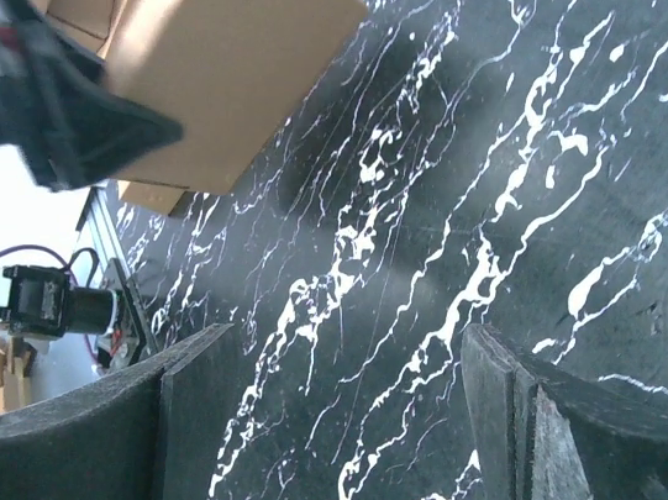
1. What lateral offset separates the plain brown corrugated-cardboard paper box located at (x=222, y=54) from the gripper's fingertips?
Approximately 0.084 meters to the left.
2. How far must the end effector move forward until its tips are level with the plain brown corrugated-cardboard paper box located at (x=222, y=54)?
I'd say 0.224 meters.
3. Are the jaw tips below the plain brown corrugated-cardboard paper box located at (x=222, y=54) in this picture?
Yes.
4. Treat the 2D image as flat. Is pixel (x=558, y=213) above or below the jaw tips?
Pixel (x=558, y=213) appears above the jaw tips in the 2D image.
